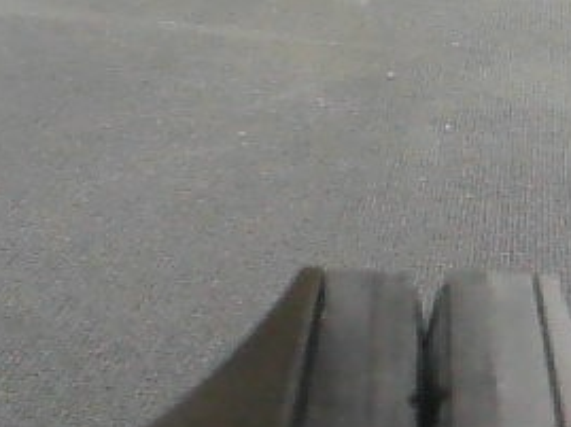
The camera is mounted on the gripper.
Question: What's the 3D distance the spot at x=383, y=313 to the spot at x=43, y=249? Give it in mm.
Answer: Best guess: 310 millimetres.

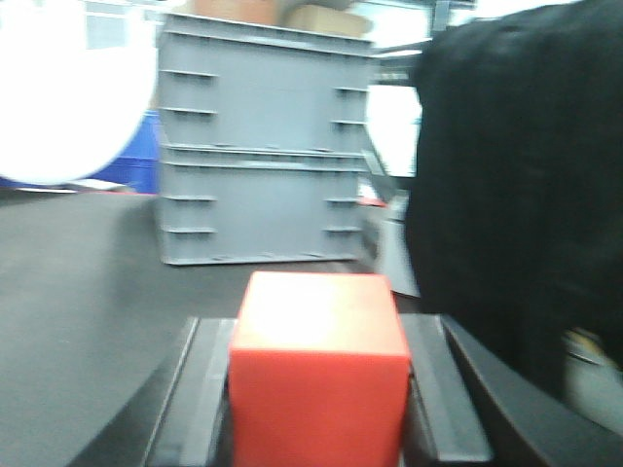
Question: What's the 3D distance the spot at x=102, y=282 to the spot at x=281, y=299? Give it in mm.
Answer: Best guess: 809 millimetres.

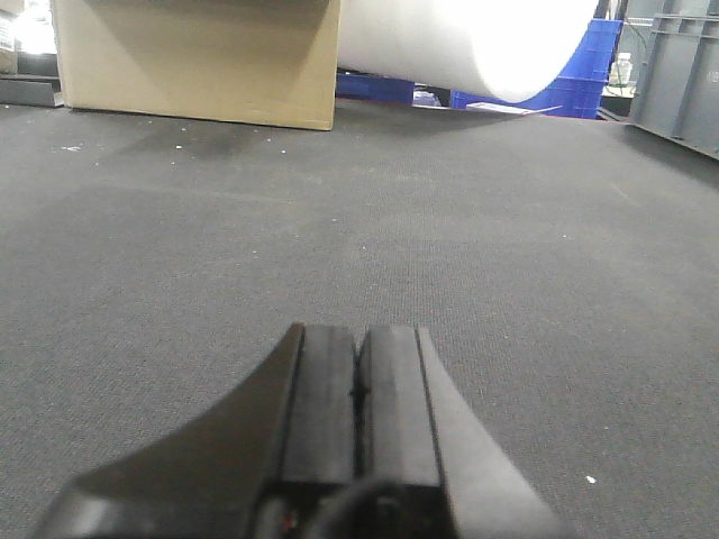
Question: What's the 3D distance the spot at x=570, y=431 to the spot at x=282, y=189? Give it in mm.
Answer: Best guess: 437 millimetres.

